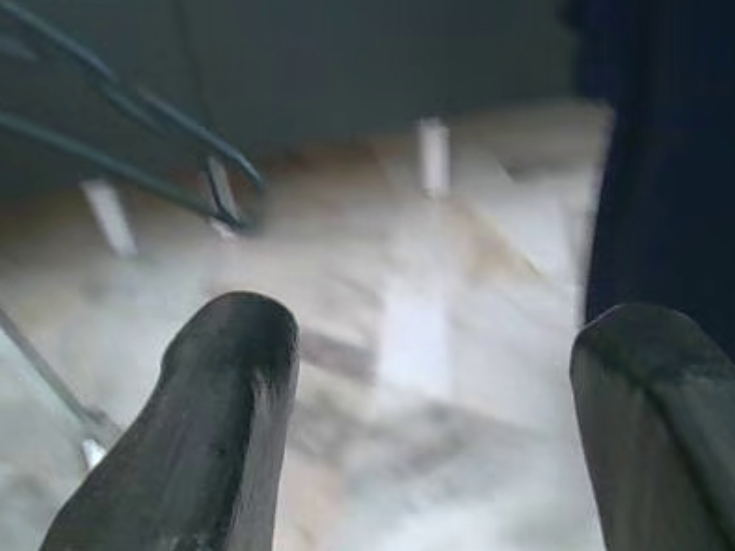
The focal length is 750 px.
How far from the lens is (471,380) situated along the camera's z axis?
3.459 feet

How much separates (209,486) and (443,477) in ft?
3.003

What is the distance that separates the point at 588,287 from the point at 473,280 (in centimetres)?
32.7

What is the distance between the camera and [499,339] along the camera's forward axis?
1.107 m

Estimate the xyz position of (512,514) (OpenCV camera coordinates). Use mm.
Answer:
(177, 292, 895)

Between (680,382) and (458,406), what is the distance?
966mm

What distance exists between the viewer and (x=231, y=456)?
0.223 feet

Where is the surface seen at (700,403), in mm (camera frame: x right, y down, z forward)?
(33, 13, 73)

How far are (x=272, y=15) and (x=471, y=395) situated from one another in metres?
0.578

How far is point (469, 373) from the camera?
1.067 meters

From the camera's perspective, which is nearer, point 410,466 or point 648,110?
point 648,110

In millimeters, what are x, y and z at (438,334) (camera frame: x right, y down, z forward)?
(108, 90, 1130)

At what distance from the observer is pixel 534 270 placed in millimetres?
1213

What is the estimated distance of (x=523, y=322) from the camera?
3.704ft

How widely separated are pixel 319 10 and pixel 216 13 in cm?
13.4

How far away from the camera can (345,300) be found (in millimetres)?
1202

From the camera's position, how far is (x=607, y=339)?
0.302 ft

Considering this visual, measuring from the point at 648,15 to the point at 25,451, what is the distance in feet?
3.094

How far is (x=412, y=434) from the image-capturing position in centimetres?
99.6
